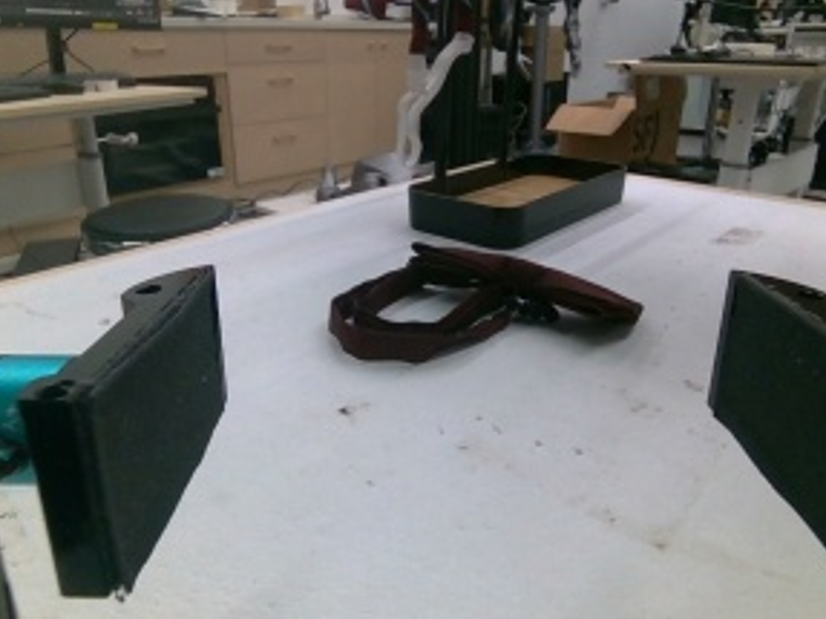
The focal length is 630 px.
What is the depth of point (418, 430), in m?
0.235
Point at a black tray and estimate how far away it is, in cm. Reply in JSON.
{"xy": [493, 226], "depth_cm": 42.8}
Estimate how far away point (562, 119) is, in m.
2.405
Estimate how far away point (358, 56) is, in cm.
333.7
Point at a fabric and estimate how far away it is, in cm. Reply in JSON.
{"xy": [522, 289], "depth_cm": 32.1}
